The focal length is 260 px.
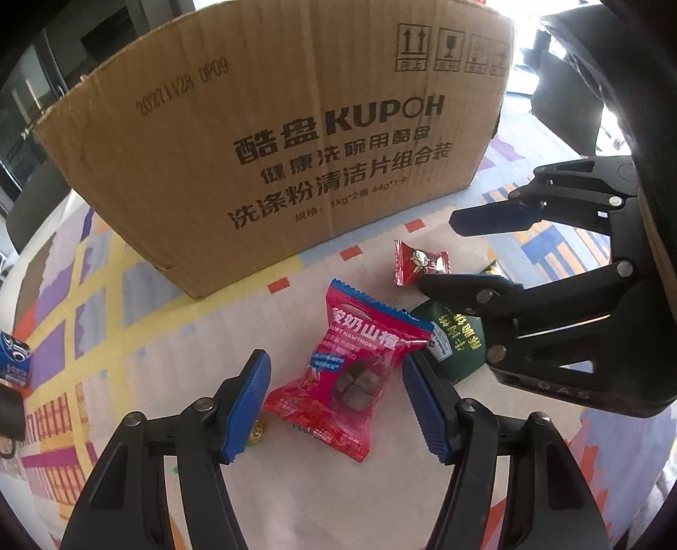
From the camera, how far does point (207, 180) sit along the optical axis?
90 millimetres

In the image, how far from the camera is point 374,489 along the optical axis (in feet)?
0.338

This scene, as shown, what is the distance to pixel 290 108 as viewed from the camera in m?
0.079

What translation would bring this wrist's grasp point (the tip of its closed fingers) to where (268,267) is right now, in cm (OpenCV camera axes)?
(-4.3, -4.8, 3.4)

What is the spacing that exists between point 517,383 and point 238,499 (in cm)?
14.9

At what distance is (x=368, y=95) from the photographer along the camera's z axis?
0.085 meters

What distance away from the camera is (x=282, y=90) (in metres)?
0.071

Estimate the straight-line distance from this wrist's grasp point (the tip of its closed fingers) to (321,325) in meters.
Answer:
0.022

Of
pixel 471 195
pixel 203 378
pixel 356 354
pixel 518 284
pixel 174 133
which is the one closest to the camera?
pixel 174 133

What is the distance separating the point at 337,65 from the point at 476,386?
6.49 inches

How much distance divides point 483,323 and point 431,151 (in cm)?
10.1

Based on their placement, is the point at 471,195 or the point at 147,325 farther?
the point at 471,195

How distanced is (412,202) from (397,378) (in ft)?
0.385

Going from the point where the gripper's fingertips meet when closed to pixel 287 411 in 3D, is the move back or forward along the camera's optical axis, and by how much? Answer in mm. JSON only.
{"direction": "back", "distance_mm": 20}

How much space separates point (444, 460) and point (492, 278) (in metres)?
0.074

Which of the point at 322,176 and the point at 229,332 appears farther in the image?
the point at 229,332

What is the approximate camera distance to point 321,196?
0.129m

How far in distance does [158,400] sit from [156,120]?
15.9 cm

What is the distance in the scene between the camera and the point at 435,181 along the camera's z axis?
157 millimetres

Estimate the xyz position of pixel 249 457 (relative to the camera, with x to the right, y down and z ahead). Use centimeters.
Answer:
(-4.7, 9.3, 11.4)

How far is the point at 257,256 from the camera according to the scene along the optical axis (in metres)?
0.148

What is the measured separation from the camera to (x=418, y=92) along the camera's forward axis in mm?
89

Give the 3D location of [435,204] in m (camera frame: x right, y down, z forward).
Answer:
(0.076, -0.063, 0.179)

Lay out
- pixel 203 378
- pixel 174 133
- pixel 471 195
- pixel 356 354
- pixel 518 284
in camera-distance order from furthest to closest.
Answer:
pixel 471 195 > pixel 203 378 > pixel 356 354 > pixel 518 284 > pixel 174 133

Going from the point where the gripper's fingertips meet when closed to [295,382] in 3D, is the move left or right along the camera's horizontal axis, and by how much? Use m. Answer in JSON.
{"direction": "left", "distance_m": 0.019}

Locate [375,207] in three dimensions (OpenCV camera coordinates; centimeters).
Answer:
(2.6, -5.1, 15.8)

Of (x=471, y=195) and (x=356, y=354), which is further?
(x=471, y=195)
